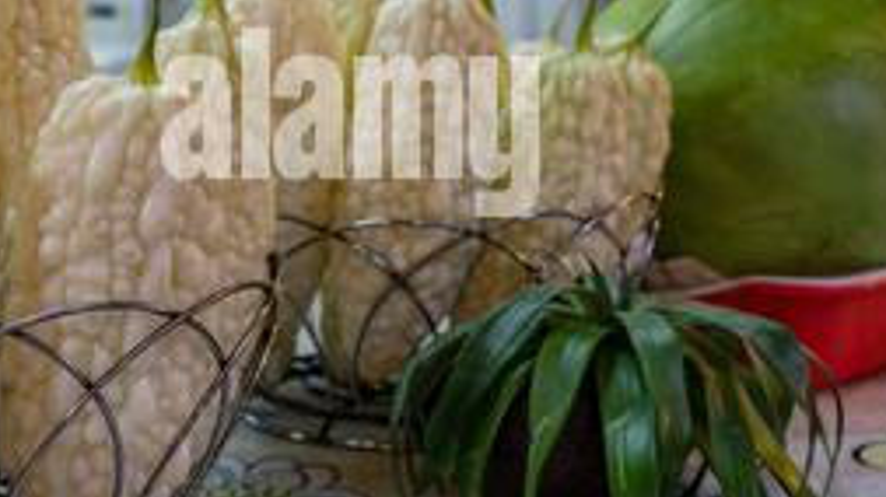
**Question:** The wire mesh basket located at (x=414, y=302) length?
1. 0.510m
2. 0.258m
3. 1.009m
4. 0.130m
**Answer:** 2

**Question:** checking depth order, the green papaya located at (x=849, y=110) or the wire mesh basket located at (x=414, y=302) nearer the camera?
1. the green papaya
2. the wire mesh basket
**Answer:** 2

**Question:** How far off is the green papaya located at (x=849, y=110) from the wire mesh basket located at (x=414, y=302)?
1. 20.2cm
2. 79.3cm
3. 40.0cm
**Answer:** 3

